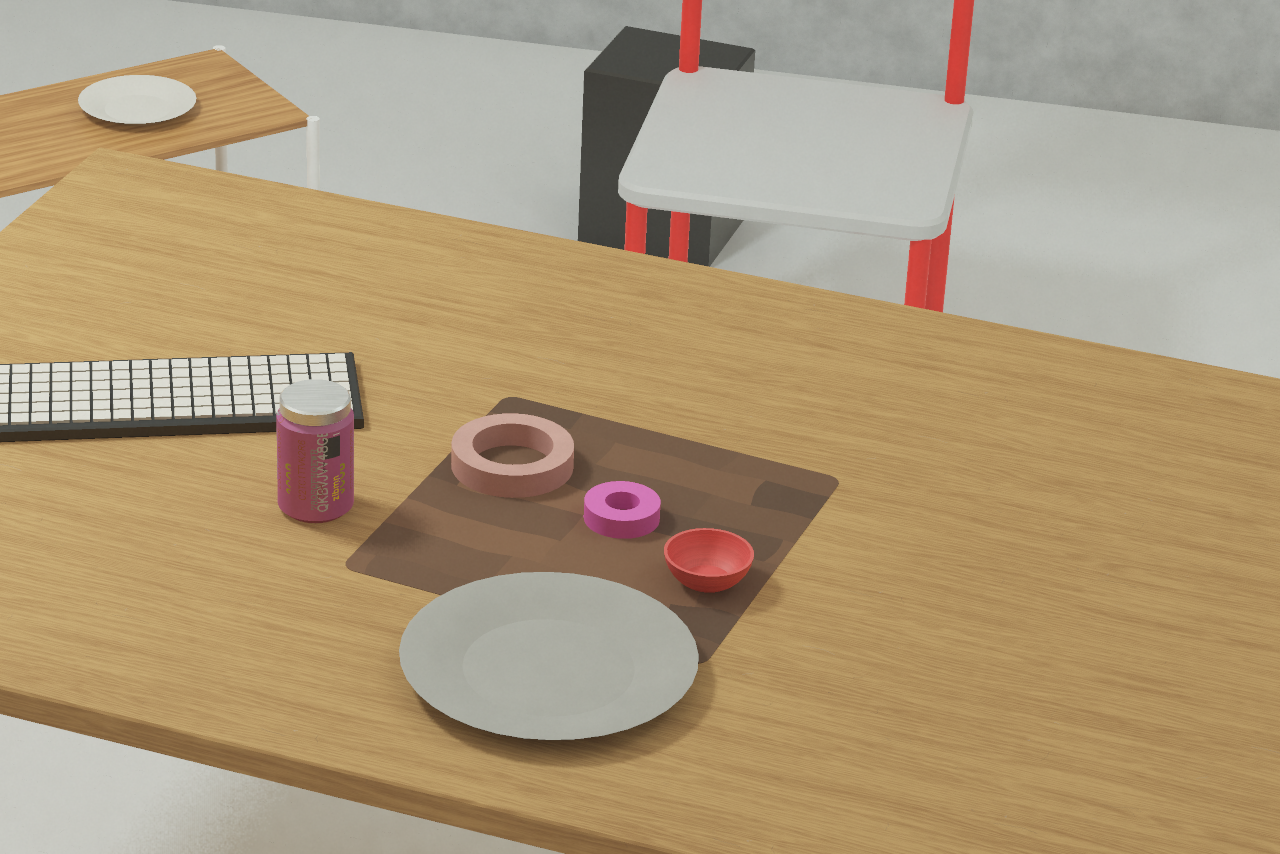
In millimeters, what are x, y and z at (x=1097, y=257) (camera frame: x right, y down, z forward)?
(728, -270, 5288)

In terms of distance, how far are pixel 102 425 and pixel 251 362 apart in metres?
0.18

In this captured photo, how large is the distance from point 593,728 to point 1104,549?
570 mm

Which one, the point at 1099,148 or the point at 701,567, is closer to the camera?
the point at 701,567

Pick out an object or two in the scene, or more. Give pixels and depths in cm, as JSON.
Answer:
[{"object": "jar", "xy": [315, 451], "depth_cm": 296.7}, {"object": "bowl", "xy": [708, 558], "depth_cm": 297.3}]

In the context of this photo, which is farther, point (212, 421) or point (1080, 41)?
point (1080, 41)

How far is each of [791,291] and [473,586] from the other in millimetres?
684

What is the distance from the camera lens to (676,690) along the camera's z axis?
2776mm

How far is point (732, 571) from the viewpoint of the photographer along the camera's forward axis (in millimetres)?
2959

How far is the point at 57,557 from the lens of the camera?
294.4 centimetres

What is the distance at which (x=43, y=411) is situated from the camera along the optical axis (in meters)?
3.13

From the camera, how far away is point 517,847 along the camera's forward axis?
3895 millimetres

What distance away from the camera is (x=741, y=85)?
4.68 m

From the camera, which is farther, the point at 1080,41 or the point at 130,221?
the point at 1080,41

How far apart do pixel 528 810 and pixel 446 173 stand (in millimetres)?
2899

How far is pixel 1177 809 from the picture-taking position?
269.0 centimetres

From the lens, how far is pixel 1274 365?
196.90 inches

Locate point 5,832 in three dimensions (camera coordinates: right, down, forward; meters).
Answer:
(-0.741, 0.473, 3.877)
